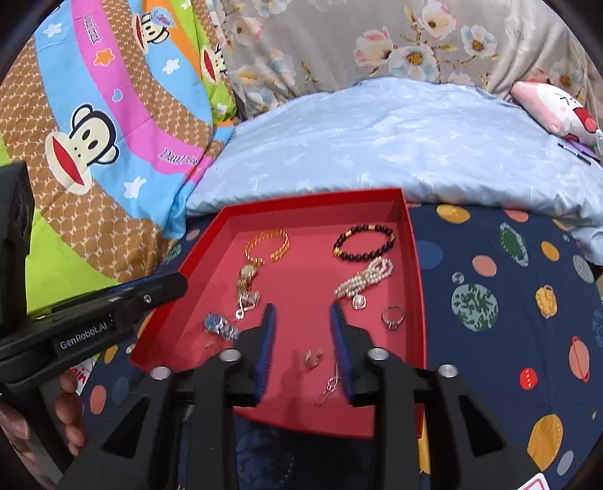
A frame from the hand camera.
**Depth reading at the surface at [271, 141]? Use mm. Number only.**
522

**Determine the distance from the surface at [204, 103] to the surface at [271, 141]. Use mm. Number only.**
313

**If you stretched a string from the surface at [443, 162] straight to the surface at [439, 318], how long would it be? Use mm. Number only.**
245

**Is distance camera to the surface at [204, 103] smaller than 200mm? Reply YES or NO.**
NO.

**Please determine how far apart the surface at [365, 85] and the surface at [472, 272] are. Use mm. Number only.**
937

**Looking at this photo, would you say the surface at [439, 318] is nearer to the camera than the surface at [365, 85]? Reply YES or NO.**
YES.

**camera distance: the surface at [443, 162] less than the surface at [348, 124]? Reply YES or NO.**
YES.

